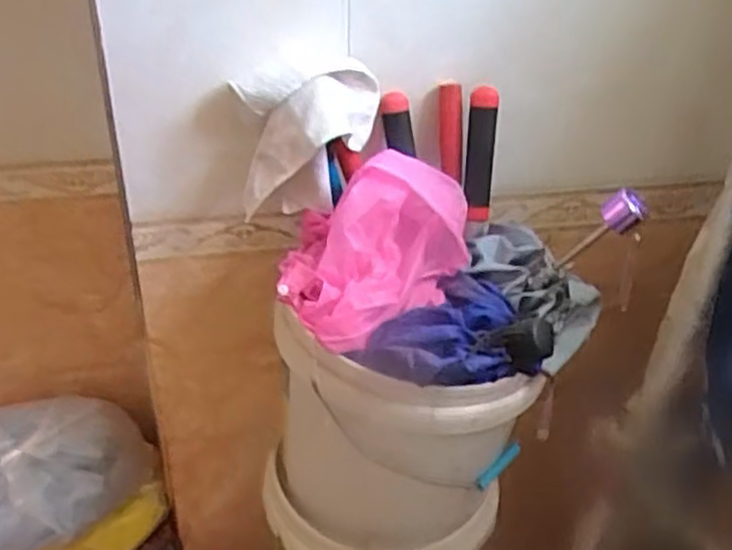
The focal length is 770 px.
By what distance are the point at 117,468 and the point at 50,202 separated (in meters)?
0.384

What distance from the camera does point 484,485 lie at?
32.67 inches

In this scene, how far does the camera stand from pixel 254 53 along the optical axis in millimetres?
778

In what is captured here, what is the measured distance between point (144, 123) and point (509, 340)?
466 mm

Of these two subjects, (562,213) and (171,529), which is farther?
(171,529)

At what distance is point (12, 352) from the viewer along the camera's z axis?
3.909 feet

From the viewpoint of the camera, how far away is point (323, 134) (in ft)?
2.516

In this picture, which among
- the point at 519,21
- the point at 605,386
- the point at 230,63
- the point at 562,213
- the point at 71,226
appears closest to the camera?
the point at 230,63

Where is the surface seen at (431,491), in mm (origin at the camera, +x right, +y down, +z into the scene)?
(69, 225, 804)

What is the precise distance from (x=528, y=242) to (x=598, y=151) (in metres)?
0.541

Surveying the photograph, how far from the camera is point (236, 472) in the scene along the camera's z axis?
1.110 metres

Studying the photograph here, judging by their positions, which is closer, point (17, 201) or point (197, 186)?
point (197, 186)

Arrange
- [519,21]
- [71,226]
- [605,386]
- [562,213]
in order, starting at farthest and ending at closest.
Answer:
[605,386] → [71,226] → [562,213] → [519,21]

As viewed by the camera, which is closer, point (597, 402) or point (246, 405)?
point (246, 405)

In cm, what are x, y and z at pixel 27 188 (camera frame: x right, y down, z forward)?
(-45.7, -11.8, 103.9)

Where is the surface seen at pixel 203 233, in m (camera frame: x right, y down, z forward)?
(-0.191, -0.049, 0.898)

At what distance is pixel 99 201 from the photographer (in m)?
1.039

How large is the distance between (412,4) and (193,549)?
852 millimetres

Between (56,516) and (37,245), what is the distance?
1.233 feet

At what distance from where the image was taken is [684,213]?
3.270ft

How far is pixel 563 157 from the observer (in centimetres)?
122.1

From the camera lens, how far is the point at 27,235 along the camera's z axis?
109.4cm

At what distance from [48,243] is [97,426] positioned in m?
0.276
